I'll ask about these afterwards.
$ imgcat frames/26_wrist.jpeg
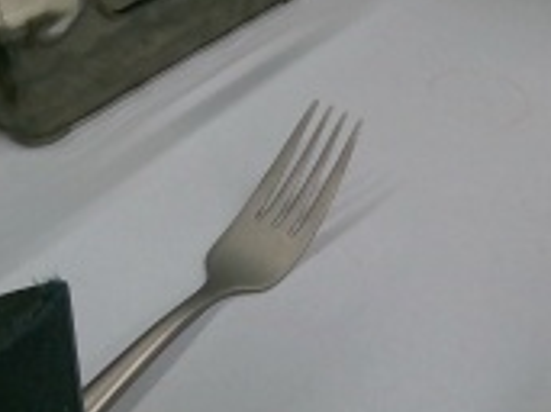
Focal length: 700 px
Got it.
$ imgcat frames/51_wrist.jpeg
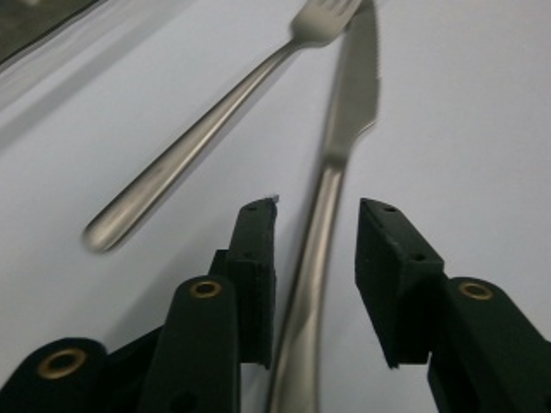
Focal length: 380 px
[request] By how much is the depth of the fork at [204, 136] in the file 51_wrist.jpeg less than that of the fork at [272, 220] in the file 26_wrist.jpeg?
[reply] 5.6 cm
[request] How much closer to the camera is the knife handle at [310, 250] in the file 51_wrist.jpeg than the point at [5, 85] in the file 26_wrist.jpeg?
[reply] 8.0 cm
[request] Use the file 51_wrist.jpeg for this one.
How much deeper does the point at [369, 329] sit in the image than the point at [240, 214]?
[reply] 3.9 cm
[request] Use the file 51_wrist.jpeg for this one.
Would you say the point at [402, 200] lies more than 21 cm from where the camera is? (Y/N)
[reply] N
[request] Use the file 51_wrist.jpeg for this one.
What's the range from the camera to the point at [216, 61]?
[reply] 17.4 cm
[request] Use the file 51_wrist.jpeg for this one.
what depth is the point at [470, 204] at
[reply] 15.9 cm
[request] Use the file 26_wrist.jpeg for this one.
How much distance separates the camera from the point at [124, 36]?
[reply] 24.5 cm
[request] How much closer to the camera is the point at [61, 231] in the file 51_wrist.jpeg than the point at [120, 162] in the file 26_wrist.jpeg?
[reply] 9.6 cm
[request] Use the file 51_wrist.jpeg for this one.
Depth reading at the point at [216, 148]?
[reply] 15.7 cm
